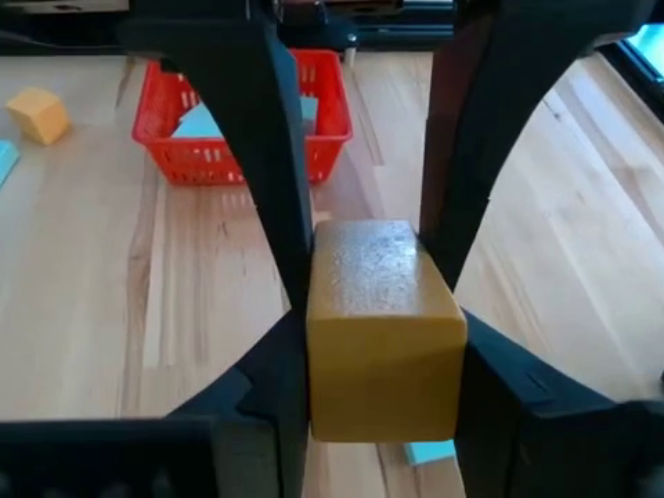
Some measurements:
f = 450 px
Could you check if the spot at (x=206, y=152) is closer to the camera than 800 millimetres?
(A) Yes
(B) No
A
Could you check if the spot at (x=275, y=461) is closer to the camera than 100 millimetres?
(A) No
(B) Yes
B
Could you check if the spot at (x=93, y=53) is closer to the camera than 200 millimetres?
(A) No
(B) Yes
A
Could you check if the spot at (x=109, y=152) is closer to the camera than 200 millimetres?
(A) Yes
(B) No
B
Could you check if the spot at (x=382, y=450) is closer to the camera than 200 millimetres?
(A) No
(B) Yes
A
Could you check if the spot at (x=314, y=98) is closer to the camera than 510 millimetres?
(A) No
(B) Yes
B
